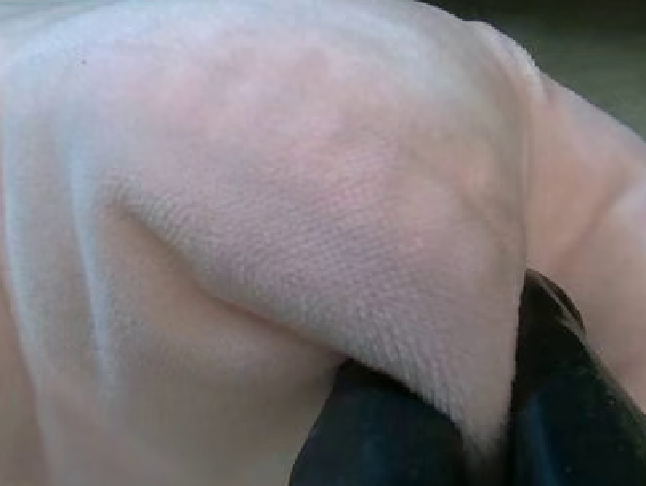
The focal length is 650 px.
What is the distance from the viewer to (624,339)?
0.334ft

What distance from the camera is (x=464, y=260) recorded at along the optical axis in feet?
0.205

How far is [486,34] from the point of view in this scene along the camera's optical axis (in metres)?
0.105

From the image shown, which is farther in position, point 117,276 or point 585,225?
point 585,225

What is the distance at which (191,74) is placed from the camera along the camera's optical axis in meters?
0.073

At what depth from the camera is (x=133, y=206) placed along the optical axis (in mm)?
71

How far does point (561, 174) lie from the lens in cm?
10.7

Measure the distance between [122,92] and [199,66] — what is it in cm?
1.1

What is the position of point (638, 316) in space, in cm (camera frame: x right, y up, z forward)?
(5.2, -1.2, 10.3)

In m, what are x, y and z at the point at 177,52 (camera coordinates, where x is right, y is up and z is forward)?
(-0.017, 0.022, 0.076)

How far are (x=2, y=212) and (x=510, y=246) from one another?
0.067 meters

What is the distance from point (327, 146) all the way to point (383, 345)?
20 millimetres

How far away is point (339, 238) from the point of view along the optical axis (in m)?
0.063

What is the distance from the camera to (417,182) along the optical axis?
0.211 feet

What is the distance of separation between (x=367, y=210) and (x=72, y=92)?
4.5 cm

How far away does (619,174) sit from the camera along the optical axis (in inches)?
4.36

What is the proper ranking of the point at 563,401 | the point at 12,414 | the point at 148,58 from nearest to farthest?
the point at 563,401 → the point at 148,58 → the point at 12,414

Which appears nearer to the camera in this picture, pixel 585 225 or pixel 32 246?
pixel 32 246

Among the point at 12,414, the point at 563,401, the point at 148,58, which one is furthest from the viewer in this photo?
the point at 12,414

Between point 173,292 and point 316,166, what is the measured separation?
0.023 metres

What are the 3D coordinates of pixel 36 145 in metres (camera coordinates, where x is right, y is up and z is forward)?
(-0.037, 0.013, 0.086)

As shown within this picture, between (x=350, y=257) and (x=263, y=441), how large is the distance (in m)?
0.038

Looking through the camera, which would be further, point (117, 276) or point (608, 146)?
point (608, 146)
